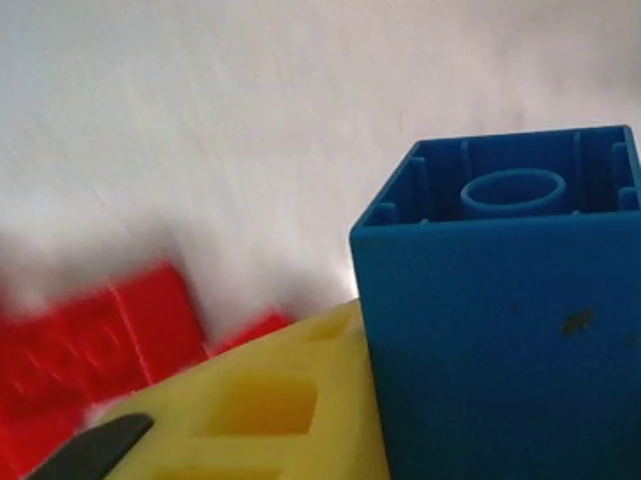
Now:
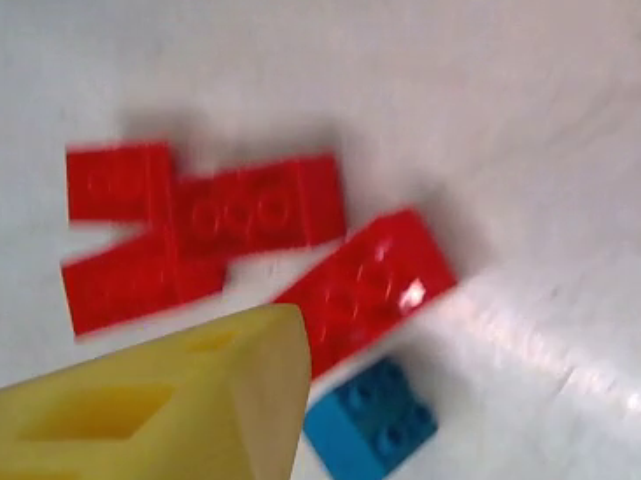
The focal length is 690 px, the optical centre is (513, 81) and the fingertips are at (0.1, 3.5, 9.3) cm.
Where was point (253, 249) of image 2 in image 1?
[91, 398]
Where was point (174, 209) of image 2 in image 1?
out of view
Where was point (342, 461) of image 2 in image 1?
out of view
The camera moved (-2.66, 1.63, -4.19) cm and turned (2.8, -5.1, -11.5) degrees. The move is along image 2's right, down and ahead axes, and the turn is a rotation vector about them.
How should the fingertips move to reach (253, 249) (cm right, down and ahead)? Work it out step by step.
In image 1: (91, 398)
Lens distortion: small
With the camera's turn undone = (91, 398) rotated by (-2.8, 5.1, 11.5) degrees = (108, 339)
Shift in x = 108 - 253 = -145 px
Pixels from centre = 108 - 513 = -405 px
Depth = (focal length × move right - pixels from centre × move ahead) / shift = (690 × (-2.66) - (-405) × (-4.19)) / (-145) = (-1835.4 - 1696.95) / (-145) = -3532.35 / (-145) = 24.4 cm
Right of the camera = (x - centre x) × depth / focal length = (253 - 513) × 24.4 / 690 = -9.2 cm
Down from the camera = (y - centre y) × depth / focal length = (249 - 81) × 24.4 / 690 = 5.9 cm
Offset = (right, down, depth) - fingertips = (-9.2, 5.9, 24.4) - (0.1, 3.5, 9.3) = (-9.3, 2.4, 15.1) cm
Between the fingers? no
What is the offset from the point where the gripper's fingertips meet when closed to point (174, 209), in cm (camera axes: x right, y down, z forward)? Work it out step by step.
In image 1: out of view, so can't triangulate
Estimated depth ≈ 25.2 cm
Right of the camera = (x - centre x) × depth / focal length = (174 - 513) × 25.2 / 690 = -12.4 cm
Down from the camera = (y - centre y) × depth / focal length = (209 - 81) × 25.2 / 690 = 4.7 cm
Offset = (right, down, depth) - fingertips = (-12.4, 4.7, 25.2) - (0.1, 3.5, 9.3) = (-12.5, 1.2, 15.9) cm
Between the fingers? no
